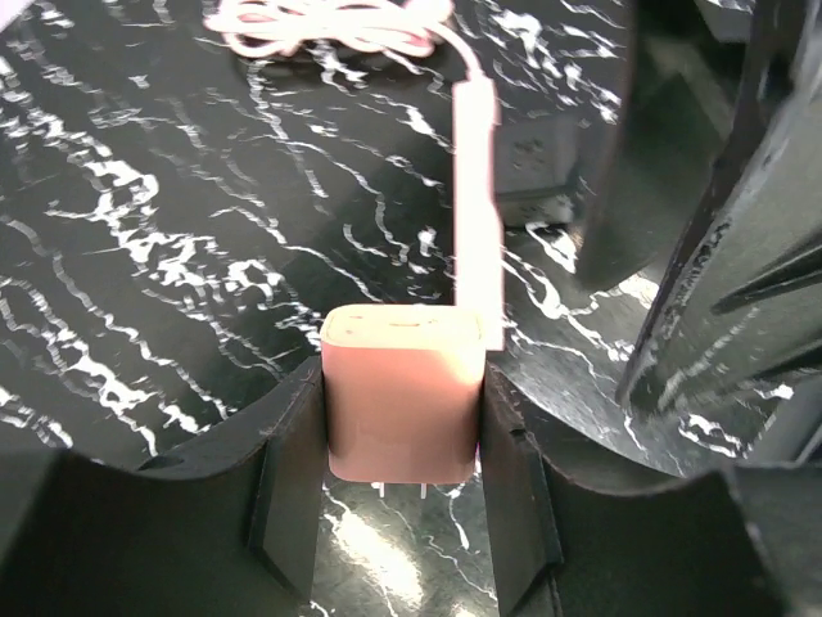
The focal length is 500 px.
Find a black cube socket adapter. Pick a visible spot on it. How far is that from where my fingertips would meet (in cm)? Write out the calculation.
Where the fingertips would meet: pixel (406, 378), depth ≈ 14.9 cm
Black cube socket adapter: pixel (534, 151), depth ≈ 34.0 cm
Ahead = object depth - fingertip depth = 34.0 - 14.9 = 19.1 cm
Right of the fingertips ≈ 8.5 cm
Down from the fingertips ≈ -13.0 cm
Straight-line distance = √(ahead² + right² + down²) = √(19.1² + 8.5² + (-13.0)²) = 24.6 cm
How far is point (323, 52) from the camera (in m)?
0.43
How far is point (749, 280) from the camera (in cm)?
10.6
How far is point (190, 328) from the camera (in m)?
0.39
